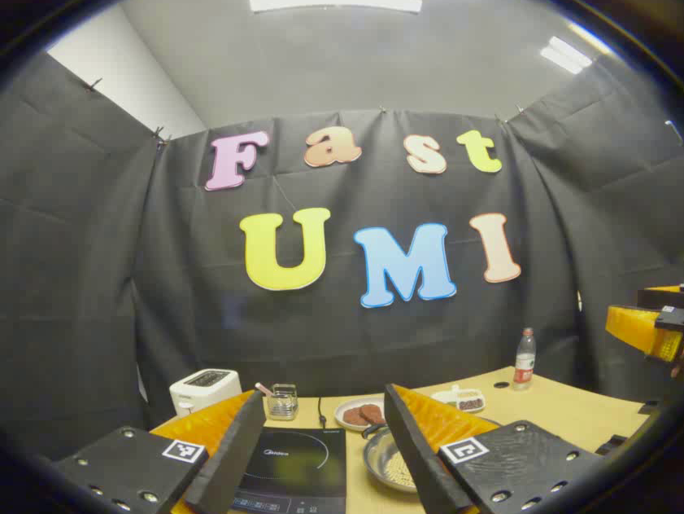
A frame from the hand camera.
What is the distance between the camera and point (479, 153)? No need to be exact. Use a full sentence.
Judging by eye, point (479, 153) is 1127 millimetres from the camera.
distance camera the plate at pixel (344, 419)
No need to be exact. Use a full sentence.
The plate at pixel (344, 419) appears at a camera distance of 623 millimetres.
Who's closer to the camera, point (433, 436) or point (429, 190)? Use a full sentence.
Comparing point (433, 436) and point (429, 190), the smaller distance from the camera belongs to point (433, 436).
